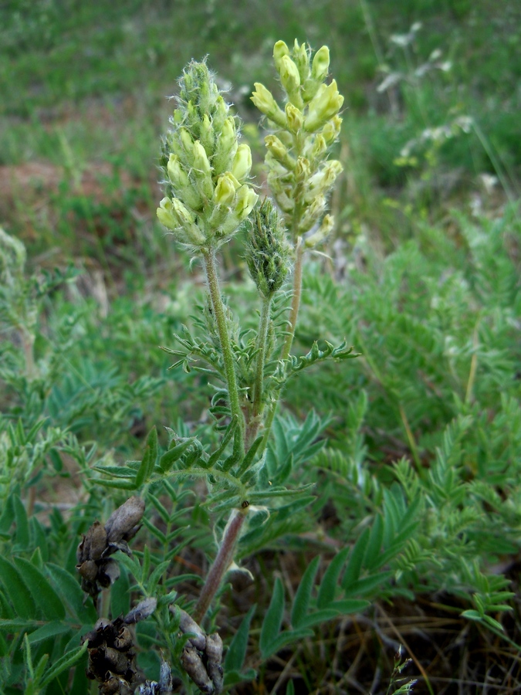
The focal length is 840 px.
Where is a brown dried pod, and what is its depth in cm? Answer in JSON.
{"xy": [125, 520], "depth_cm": 25.6}
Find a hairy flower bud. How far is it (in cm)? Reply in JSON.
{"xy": [204, 165], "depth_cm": 23.2}
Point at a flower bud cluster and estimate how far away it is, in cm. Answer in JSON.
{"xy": [302, 136], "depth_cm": 26.7}
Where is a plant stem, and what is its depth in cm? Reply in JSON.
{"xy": [224, 343], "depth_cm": 24.0}
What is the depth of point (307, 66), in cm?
26.6
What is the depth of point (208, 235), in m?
0.239
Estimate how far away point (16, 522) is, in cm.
30.2
